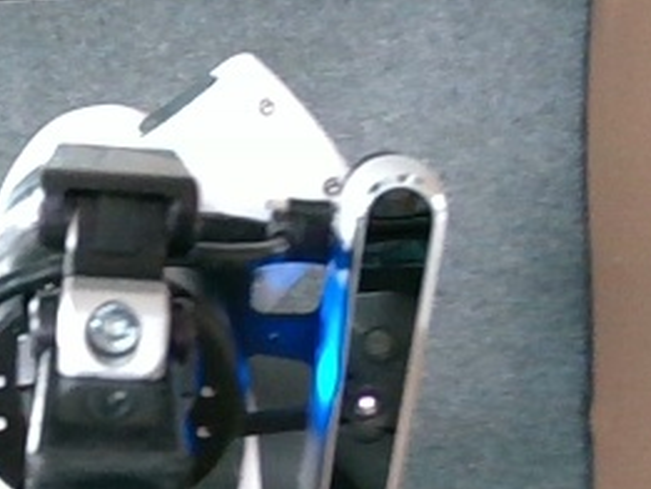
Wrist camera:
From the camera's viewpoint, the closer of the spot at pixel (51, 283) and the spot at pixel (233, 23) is the spot at pixel (51, 283).
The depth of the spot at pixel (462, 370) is 4.8 ft.
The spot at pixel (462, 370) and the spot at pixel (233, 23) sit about 2.0 ft from each other.
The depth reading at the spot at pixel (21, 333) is 0.6 ft.
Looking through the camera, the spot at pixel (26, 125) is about 4.6 ft away.
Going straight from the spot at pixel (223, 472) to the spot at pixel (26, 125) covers 4.1 ft.
